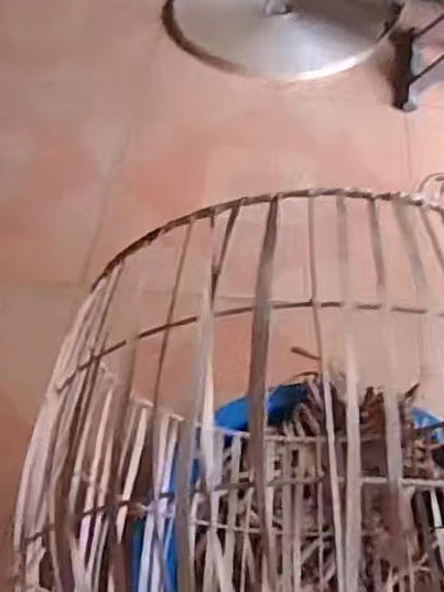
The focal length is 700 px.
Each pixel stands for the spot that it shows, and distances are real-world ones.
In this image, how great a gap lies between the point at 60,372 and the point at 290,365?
0.406 meters

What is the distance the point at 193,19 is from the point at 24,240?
83.7cm

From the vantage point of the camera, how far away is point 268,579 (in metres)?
0.849

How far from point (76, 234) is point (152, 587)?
77.4 cm

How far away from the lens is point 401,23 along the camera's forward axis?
167.7 cm

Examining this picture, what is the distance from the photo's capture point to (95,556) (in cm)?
73.0

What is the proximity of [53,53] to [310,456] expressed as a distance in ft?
3.935

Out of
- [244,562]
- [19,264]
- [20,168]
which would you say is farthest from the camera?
[20,168]

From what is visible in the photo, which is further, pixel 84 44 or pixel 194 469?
pixel 84 44

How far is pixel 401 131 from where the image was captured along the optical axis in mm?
1581

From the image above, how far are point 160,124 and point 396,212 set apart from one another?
1.078 metres

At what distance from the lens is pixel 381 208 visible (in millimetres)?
524

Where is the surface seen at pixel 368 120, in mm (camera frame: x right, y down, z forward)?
(331, -393, 1584)

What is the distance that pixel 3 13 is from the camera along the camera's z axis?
1.762 m

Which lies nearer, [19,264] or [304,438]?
[304,438]

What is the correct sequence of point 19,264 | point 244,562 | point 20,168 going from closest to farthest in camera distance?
1. point 244,562
2. point 19,264
3. point 20,168

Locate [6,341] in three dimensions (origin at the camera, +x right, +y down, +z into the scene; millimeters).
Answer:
(-377, 80, 1227)

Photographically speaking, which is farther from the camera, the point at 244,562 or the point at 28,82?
the point at 28,82

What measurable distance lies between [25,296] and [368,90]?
87.3 centimetres

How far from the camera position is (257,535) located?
0.873 m

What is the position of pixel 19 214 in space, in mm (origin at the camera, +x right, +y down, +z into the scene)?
(-401, -160, 1402)

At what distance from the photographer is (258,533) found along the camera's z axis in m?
0.875

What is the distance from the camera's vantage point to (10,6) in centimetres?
178.0
